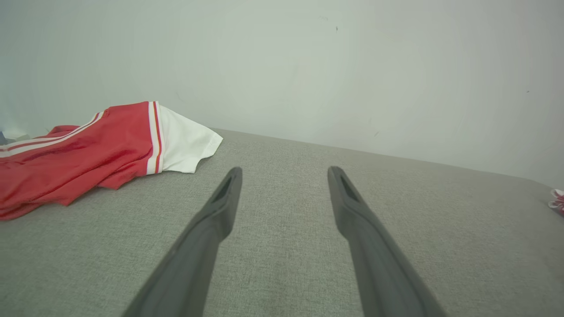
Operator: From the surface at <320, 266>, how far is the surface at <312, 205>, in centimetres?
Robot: 8.5cm
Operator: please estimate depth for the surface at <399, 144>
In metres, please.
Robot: 0.641m
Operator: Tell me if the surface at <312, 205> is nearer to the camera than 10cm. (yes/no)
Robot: no
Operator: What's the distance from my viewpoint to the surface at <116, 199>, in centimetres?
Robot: 25.3cm
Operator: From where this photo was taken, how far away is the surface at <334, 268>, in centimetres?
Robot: 21.3cm
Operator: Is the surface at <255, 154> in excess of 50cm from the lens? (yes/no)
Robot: no
